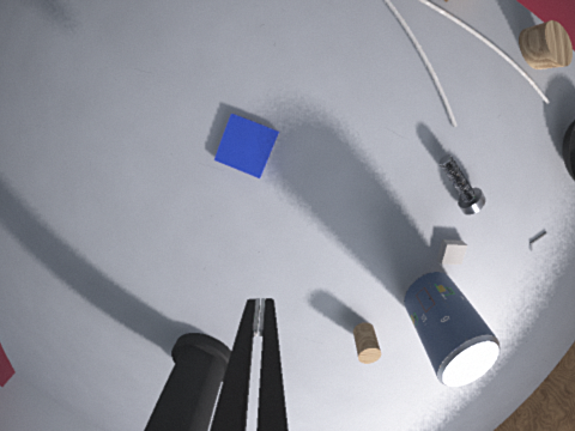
In this image, the depth of the bolt at pixel (x=468, y=196) is roughly 24 centimetres.
From the viewpoint of this photo, the tile at pixel (x=246, y=145) is 25 centimetres away.
Between the can at pixel (x=449, y=329) and the block at pixel (x=452, y=252), the one that lies farther from the camera is the block.
Along the camera's viewing axis, the cylinder at pixel (x=367, y=343) is 29 centimetres out.
The distance from the camera to the surface at (x=194, y=305) is 32 centimetres.
Taking depth into account, the cylinder at pixel (x=367, y=343) and the bolt at pixel (x=468, y=196) are 19 centimetres apart.
The surface at (x=52, y=390) is at a depth of 49 centimetres.
